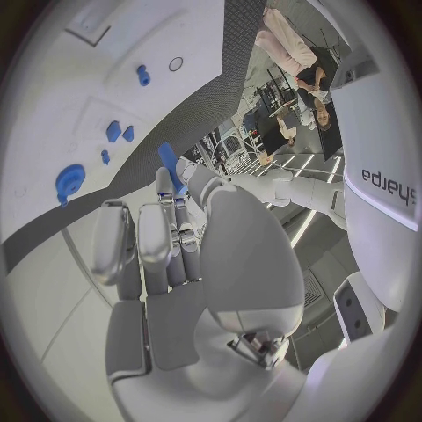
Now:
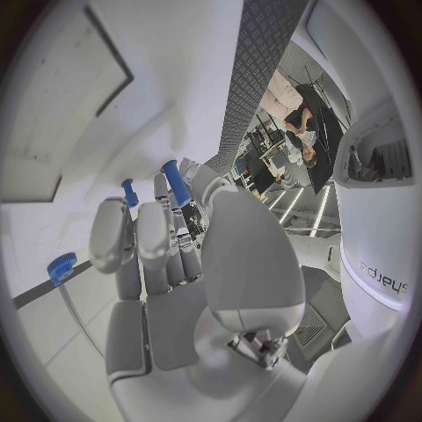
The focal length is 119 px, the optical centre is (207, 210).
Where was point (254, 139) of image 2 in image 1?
[264, 96]
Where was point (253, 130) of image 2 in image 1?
[264, 86]
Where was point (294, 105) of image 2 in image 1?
[307, 62]
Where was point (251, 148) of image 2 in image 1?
[260, 104]
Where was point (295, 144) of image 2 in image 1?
[308, 103]
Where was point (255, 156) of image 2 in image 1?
[265, 114]
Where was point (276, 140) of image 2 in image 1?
[288, 98]
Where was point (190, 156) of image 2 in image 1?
[194, 65]
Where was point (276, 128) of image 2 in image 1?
[288, 87]
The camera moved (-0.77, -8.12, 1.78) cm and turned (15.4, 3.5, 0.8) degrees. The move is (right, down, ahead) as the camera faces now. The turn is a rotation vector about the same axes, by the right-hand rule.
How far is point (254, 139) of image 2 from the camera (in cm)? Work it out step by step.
In image 1: (264, 96)
Lens distortion: too large to triangulate
Depth by eye ~ 230.2 cm
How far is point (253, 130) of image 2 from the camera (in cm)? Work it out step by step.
In image 1: (264, 86)
Lens distortion: too large to triangulate
Depth by eye ~ 226.2 cm
